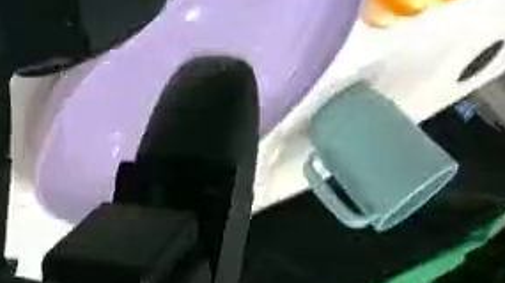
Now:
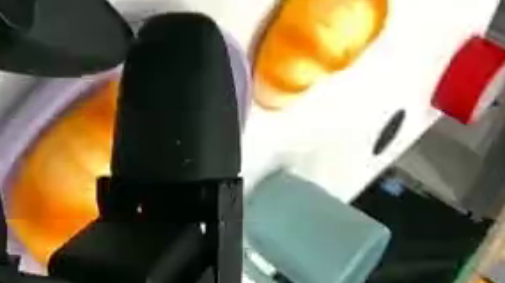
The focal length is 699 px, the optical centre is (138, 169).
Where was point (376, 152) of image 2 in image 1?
[462, 78]
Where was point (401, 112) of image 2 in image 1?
[500, 42]
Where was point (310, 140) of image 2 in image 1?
[402, 59]
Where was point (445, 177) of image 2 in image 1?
out of view
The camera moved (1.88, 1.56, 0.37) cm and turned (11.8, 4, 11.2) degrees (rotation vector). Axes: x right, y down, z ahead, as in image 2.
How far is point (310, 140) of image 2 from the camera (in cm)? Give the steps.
In image 1: (402, 59)
Lens distortion: small
Without the rotation = (402, 59) rotated by (-11.8, -4, -11.2) degrees = (332, 161)
Parallax in x = 332 - 310 = 22 px
Pixels from centre = 332 - 138 = 194 px
Depth = (focal length × move right - pixels from centre × move ahead) / parallax = (699 × 1.88 - 194 × 0.37) / 22 = (1314.12 - 71.78) / 22 = 1242.34 / 22 = 56.5 cm
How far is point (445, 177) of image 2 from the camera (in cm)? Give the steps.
In image 1: out of view, so can't triangulate
Depth by eye ≈ 210.9 cm
